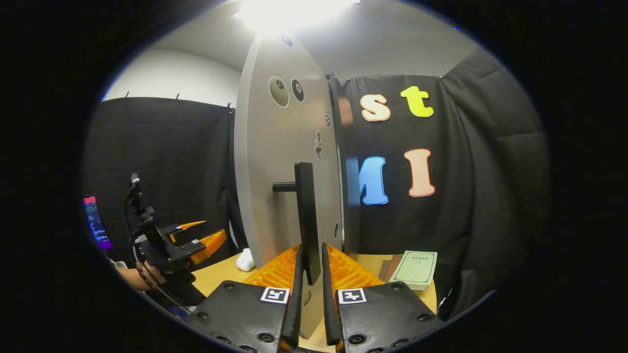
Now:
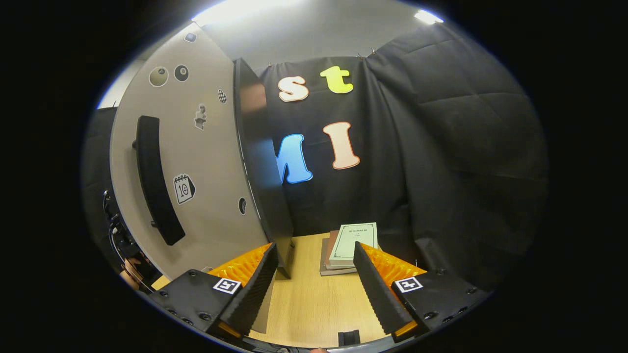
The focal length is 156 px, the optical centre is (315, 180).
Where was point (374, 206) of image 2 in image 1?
[438, 235]
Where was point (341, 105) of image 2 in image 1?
[422, 130]
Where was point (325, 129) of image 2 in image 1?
[405, 155]
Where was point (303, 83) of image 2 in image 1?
[384, 102]
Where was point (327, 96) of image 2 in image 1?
[409, 119]
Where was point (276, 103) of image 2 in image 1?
[359, 121]
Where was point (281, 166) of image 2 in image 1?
[360, 187]
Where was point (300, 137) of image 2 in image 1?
[382, 160]
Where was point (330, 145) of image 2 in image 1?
[410, 172]
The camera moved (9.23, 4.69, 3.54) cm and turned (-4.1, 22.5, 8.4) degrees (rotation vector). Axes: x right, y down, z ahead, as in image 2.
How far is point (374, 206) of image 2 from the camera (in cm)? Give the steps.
Match in image 1: (438, 235)
Lens distortion: too large to triangulate
Depth by eye ≈ 79.0 cm
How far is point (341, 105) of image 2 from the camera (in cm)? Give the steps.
Match in image 1: (422, 130)
Lens distortion: too large to triangulate
Depth by eye ≈ 75.9 cm
